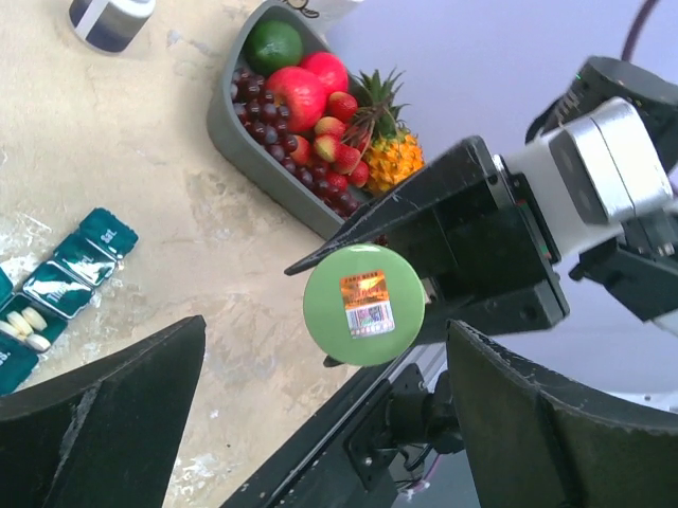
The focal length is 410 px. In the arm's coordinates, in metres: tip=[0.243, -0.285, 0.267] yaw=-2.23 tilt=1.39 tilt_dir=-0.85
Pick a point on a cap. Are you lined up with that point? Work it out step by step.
Cap: pixel (364, 305)
Where the gripper would land, going straight down: (79, 396)
Gap right in the picture ≈ 0.021 m
Gap up in the picture ≈ 0.012 m
Picture right, in the arm's axes = (cos(yaw), sin(yaw)) = (cos(-2.23), sin(-2.23)) = (-0.612, -0.790)
Picture up, in the arm's axes = (-sin(yaw), cos(yaw)) = (0.790, -0.612)
Move = gap right × picture right + gap up × picture up = 0.021 × (-0.612, -0.790) + 0.012 × (0.790, -0.612) = (-0.003, -0.024) m
Target = tip + move = (0.243, -0.285) + (-0.003, -0.024) = (0.240, -0.309) m
Distance to move = √((-0.003)² + (-0.024)²) = 0.024 m
Lined up (within 0.02 m)? 0.024 ≥ 0.02, so no
